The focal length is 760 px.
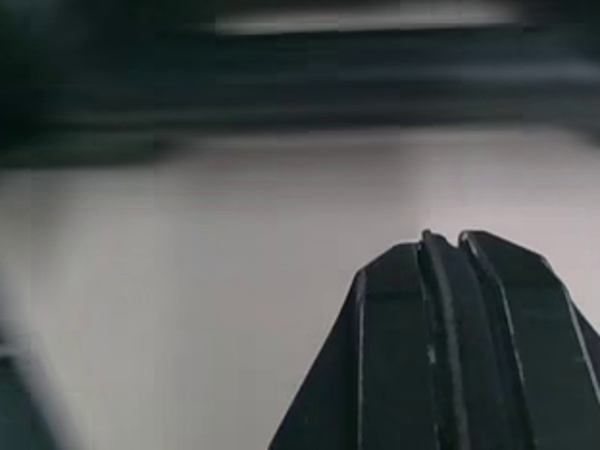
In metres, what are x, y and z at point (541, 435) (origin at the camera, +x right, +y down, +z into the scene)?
(0.019, 0.017, 0.059)

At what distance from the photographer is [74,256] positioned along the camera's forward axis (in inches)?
6.68

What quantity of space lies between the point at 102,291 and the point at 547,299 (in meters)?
0.114

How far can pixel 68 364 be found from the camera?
0.163 meters

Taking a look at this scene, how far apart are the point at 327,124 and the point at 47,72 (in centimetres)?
5.2

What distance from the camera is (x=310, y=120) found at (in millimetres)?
145

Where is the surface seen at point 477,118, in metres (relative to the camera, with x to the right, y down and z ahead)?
(0.034, -0.020, 0.140)

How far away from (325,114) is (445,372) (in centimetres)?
8.5

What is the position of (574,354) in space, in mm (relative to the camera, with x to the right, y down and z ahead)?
(24, 12, 66)

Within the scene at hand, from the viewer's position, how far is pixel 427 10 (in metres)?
0.165

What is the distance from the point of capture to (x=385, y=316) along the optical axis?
7.1 cm

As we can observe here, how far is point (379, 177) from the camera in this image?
0.518 ft

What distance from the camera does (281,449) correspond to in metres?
0.065

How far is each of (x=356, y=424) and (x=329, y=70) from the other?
0.089 meters

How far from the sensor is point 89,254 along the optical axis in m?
0.169

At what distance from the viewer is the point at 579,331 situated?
68 mm
